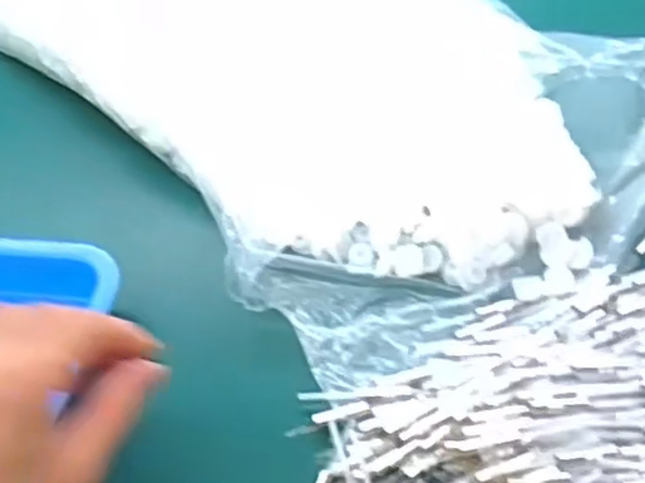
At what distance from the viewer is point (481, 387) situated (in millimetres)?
396

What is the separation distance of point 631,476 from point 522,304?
11.8 cm

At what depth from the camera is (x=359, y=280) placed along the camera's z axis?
0.473 meters

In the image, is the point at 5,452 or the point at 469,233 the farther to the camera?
the point at 469,233

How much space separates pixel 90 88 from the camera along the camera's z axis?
0.565 metres

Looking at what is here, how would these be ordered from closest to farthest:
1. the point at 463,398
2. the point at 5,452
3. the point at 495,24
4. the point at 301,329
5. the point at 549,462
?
the point at 5,452 < the point at 549,462 < the point at 463,398 < the point at 301,329 < the point at 495,24

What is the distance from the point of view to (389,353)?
1.424ft

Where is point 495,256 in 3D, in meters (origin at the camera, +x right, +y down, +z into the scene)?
(0.100, 0.009, 0.457)

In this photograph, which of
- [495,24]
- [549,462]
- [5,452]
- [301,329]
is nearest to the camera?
[5,452]

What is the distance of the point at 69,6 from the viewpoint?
0.609m

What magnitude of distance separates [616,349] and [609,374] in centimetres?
2.0

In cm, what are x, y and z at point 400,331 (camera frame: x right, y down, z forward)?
(4.4, 5.0, 44.3)

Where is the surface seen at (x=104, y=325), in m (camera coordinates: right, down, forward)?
(-0.091, 0.036, 0.348)

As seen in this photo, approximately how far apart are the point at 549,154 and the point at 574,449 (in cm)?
20.4

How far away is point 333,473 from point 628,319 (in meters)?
0.175

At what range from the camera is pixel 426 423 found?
38.8 cm

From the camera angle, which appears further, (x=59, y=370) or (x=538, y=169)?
(x=538, y=169)

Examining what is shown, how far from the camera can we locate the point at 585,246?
1.484 feet

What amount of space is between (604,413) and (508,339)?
0.068m

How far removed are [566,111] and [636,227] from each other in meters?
0.115

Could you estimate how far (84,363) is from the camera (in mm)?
335

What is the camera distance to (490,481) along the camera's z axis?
354 mm

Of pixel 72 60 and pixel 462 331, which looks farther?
pixel 72 60
